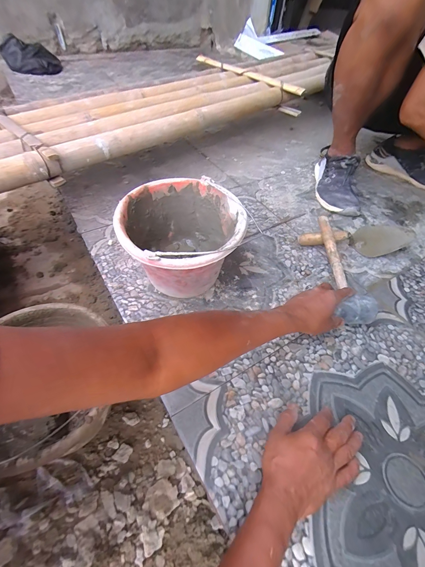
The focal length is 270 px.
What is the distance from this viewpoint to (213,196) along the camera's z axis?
568 millimetres

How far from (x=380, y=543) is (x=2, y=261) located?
1.05 m

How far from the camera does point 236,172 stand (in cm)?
87.6

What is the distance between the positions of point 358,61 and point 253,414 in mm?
692

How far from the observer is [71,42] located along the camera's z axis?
125.3 centimetres

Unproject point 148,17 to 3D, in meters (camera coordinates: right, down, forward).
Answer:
(-0.293, -1.216, 1.229)

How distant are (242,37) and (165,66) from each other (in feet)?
1.47

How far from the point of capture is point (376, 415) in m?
0.44

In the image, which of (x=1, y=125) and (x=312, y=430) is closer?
(x=312, y=430)

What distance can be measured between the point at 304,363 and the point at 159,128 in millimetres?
635

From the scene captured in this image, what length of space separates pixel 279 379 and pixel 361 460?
6.18 inches

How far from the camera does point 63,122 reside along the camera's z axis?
63.7 centimetres

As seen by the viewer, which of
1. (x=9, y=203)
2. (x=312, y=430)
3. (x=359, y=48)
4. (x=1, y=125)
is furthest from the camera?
(x=9, y=203)

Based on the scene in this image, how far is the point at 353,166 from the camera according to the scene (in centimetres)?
76.3

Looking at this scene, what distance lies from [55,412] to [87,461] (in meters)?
0.40

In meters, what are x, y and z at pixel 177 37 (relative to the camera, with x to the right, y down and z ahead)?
(-0.200, -1.419, 1.553)

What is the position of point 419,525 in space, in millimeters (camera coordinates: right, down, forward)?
(272, 319, 354)

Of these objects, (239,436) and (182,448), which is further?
(182,448)

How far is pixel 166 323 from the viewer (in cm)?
30.5

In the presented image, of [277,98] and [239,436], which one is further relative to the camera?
[277,98]

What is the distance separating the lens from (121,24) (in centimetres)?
125.0

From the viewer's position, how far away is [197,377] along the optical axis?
1.085 feet

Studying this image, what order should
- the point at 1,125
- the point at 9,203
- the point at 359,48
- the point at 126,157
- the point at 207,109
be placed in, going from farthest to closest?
the point at 9,203 → the point at 126,157 → the point at 207,109 → the point at 1,125 → the point at 359,48
